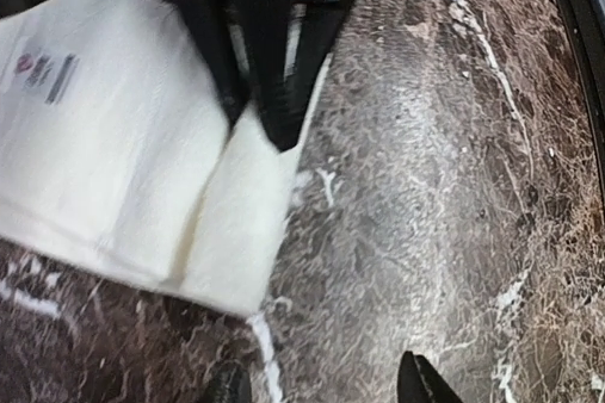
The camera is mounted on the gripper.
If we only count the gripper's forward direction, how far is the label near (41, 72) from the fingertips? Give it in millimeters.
106 millimeters forward.

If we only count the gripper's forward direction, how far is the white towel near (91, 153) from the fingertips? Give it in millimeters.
85 millimeters forward.

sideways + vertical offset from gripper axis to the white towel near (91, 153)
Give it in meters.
Move the gripper 0.101 meters left and 0.025 meters up.

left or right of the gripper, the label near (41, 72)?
Left, judging by the image.

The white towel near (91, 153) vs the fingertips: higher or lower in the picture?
In the picture, the white towel near (91, 153) appears higher than the fingertips.

